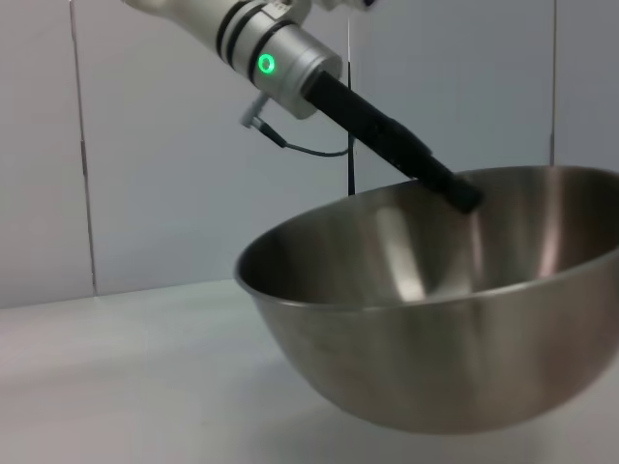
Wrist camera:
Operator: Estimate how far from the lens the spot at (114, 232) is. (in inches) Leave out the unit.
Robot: 32.7
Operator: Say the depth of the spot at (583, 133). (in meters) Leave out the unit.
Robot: 0.597
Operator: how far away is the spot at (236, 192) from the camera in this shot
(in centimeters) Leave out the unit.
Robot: 90.8
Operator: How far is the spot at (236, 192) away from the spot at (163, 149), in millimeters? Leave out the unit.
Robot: 128
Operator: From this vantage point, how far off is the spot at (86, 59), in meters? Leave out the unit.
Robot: 0.777
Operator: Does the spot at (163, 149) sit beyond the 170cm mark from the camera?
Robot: no
